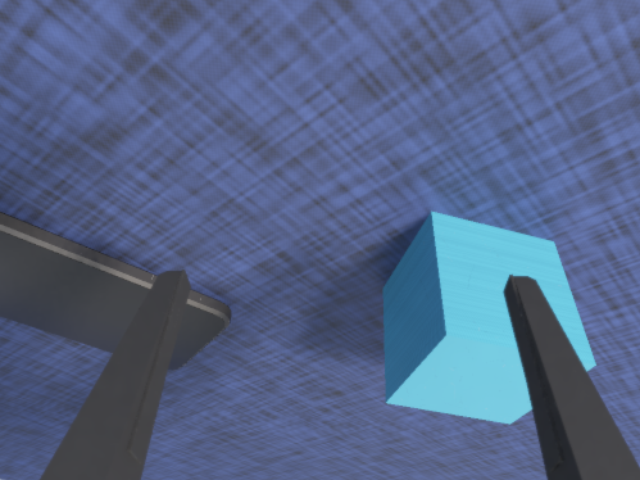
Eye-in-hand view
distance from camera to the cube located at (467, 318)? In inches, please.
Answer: Around 6.3 in.
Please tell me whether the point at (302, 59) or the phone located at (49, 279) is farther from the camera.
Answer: The phone located at (49, 279).
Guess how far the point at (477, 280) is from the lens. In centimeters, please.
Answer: Around 17.2 cm.
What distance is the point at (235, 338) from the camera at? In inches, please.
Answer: Around 10.7 in.
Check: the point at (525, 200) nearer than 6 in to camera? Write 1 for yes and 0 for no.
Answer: 0
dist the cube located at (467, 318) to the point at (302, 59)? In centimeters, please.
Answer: Around 9.6 cm.
